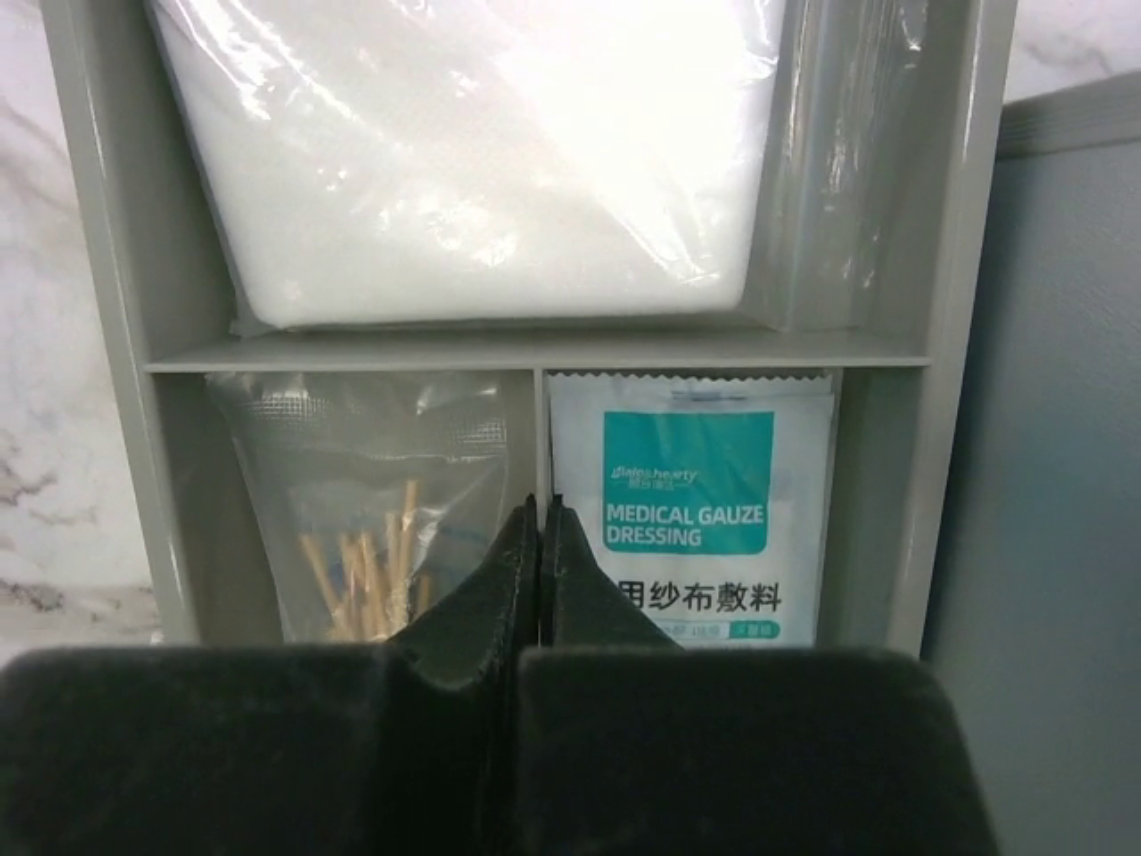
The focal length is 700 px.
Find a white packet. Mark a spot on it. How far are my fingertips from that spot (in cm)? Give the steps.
Where the fingertips would meet: pixel (546, 524), depth ~ 14.9 cm
White packet: pixel (690, 477), depth ~ 14.3 cm
Forward = object depth - fingertip depth = 14.3 - 14.9 = -0.6 cm
Right of the fingertips ~ 3.0 cm
Down from the fingertips ~ -1.0 cm
Distance = sqrt(forward**2 + right**2 + down**2) = sqrt((-0.6)**2 + 3.0**2 + (-1.0)**2) = 3.2 cm
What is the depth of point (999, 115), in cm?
10.8
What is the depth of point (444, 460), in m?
0.146
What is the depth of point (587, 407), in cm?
13.8
